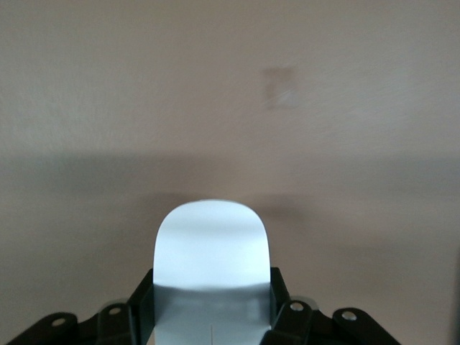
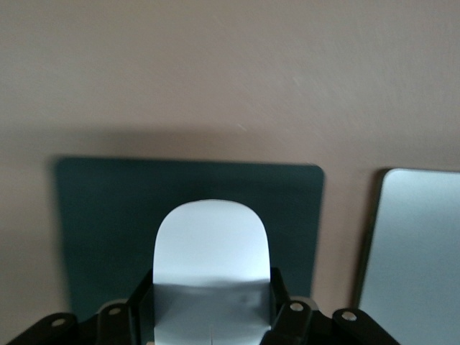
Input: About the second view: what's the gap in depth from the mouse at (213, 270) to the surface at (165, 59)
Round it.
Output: 5 centimetres
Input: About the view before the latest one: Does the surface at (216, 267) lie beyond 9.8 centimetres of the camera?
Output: Yes
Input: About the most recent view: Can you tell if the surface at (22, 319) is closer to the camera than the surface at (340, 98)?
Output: No
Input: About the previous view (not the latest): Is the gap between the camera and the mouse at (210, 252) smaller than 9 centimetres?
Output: No
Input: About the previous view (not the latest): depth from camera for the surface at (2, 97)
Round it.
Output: 20 centimetres
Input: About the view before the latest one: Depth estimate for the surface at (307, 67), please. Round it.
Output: 19 centimetres
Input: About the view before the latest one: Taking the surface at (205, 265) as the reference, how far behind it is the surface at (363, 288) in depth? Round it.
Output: 7 centimetres
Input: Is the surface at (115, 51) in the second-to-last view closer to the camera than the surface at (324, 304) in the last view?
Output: Yes
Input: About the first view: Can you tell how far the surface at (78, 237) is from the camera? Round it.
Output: 21 centimetres
